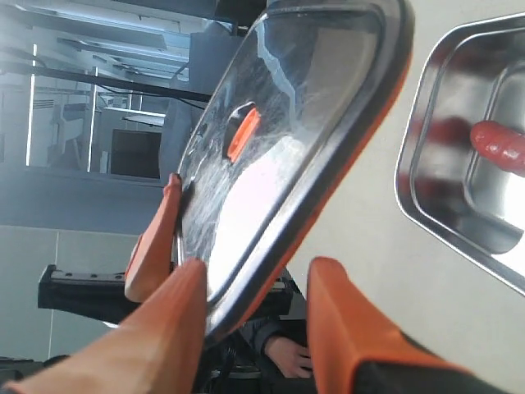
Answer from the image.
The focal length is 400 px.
> Forward distance along the approach axis, fingertips to the sausage at pixel (500, 144)? Report lengths in meters.
0.179
> State whether the sausage at pixel (500, 144) appears left or right of the gripper.
right
